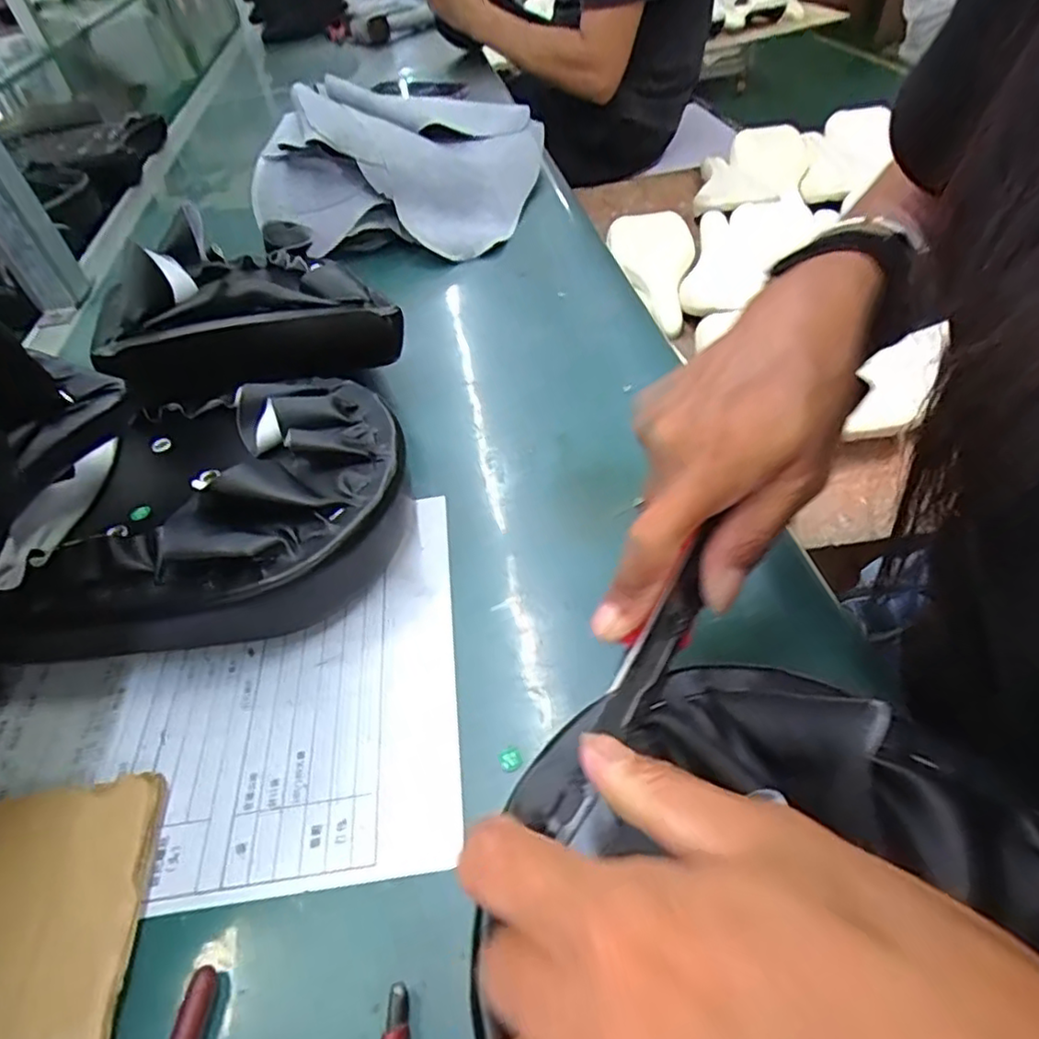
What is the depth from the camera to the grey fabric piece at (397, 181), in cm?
69.6
